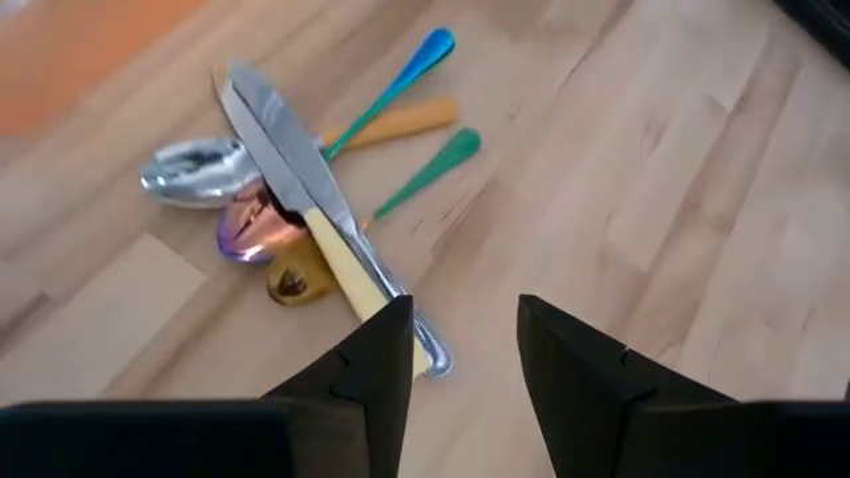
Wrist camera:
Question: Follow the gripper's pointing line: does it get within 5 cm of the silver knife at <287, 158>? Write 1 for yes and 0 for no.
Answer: 0

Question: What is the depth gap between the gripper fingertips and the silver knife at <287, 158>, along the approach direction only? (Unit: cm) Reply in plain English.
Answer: The approach depth from the fingertips to the silver knife at <287, 158> is about 15.0 cm.

